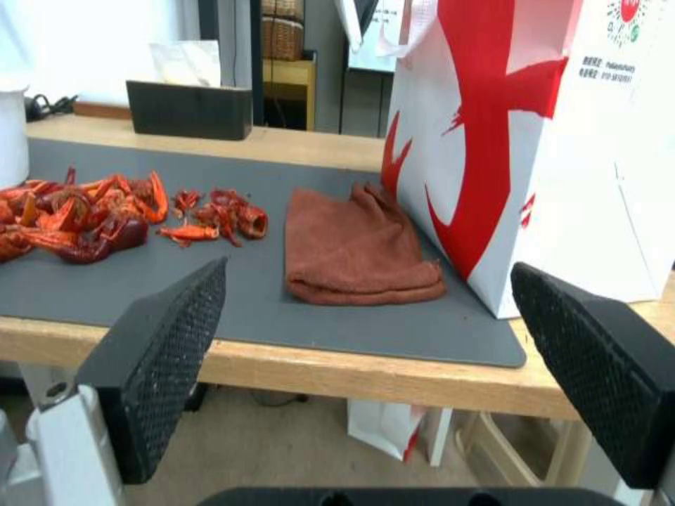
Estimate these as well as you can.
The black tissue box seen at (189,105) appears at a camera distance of 0.714 m.
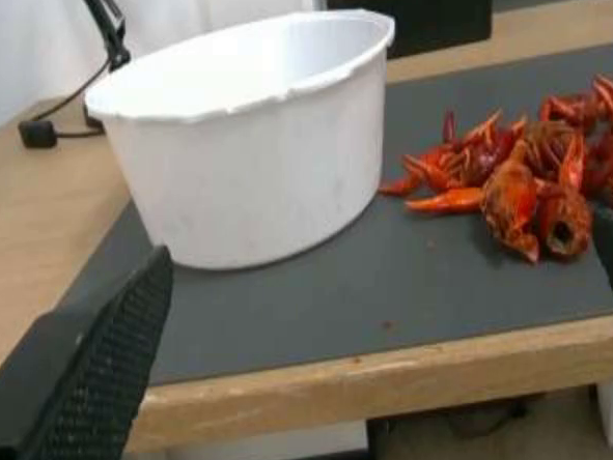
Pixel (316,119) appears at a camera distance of 0.314 m.
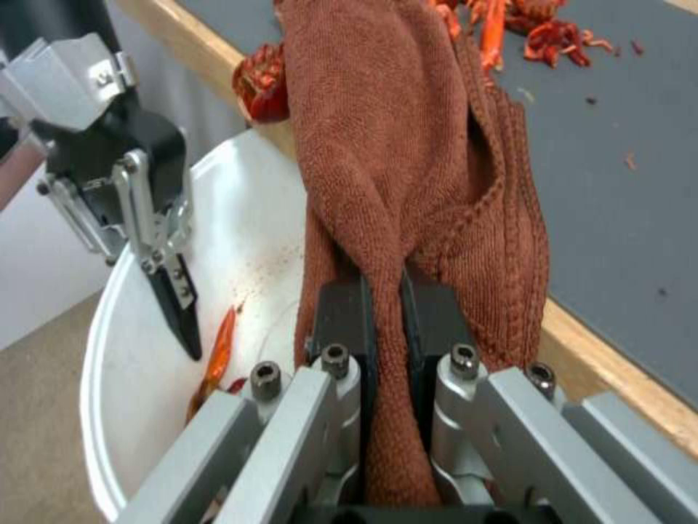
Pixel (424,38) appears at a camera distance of 0.160 m.
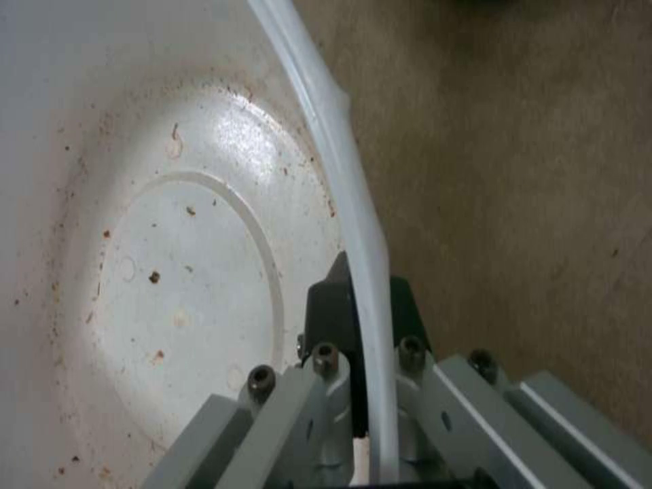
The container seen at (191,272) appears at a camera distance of 0.185 m.
